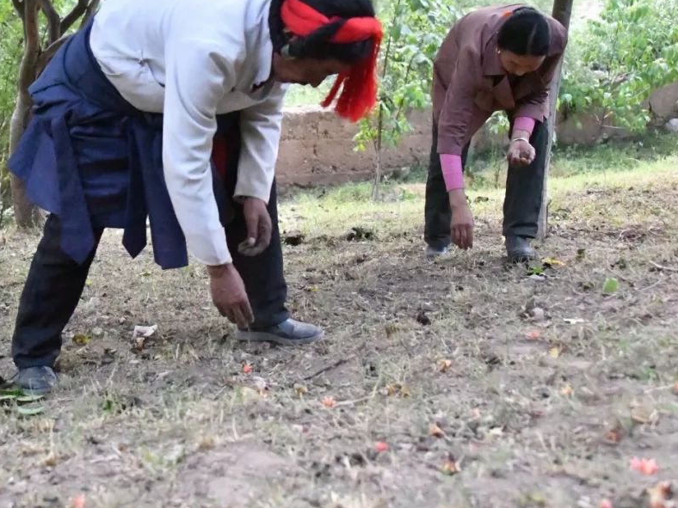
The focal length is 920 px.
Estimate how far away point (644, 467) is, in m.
1.894
